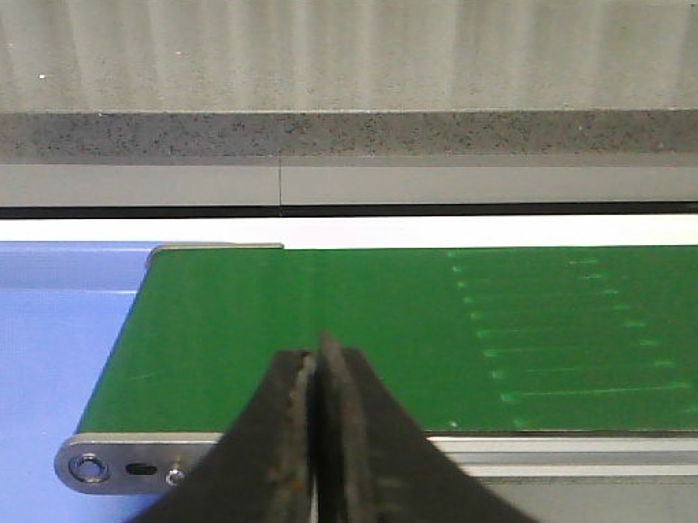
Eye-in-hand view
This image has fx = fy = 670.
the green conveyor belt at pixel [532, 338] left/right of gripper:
Right.
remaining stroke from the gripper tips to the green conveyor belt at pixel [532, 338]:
6.9 inches.
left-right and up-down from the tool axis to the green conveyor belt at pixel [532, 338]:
Right by 4.1 inches; down by 3.1 inches.
